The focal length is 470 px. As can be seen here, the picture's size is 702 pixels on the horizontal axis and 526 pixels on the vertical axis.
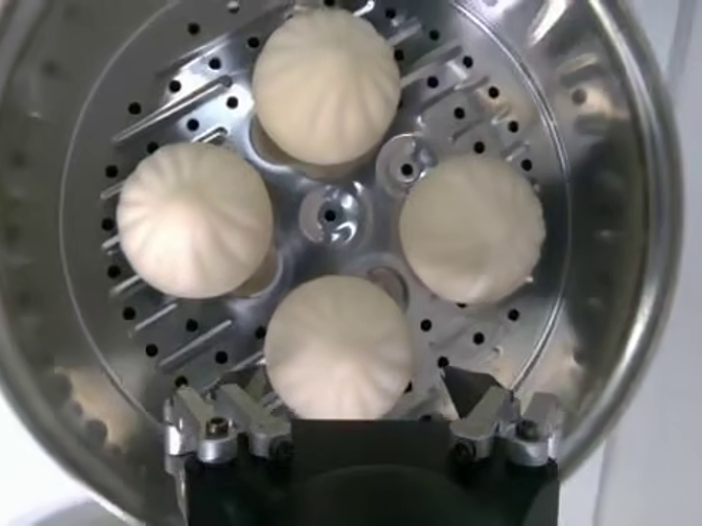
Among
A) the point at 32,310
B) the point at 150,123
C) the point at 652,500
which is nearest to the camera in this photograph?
the point at 32,310

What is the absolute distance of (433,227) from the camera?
0.769 ft

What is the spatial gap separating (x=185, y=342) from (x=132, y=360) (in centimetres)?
2.9

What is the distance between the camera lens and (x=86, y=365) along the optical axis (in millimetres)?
225

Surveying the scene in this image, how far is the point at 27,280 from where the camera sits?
20.3 centimetres

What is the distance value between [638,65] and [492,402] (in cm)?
15.6

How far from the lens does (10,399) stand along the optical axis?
0.169 m

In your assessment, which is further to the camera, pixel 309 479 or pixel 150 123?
pixel 150 123

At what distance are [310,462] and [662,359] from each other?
37.6 cm

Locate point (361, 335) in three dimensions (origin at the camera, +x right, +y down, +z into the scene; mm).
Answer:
(4, 34, 219)

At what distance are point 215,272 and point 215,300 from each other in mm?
45

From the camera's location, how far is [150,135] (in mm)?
249

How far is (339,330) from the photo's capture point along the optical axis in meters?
0.218

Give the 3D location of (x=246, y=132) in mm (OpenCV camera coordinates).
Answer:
(-58, -72, 256)

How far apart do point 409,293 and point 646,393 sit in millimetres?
278

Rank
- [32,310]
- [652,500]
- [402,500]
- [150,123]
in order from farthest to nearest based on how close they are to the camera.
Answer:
[652,500] → [150,123] → [32,310] → [402,500]

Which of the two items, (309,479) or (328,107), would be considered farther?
(328,107)

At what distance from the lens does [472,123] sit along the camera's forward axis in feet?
0.887

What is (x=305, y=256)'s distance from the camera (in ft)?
0.853

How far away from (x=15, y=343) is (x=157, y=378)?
8.3cm

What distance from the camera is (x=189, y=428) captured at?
0.153 m

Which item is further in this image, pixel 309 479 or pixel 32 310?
pixel 32 310

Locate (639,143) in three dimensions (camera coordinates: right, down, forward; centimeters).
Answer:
(12.6, -5.2, 20.8)
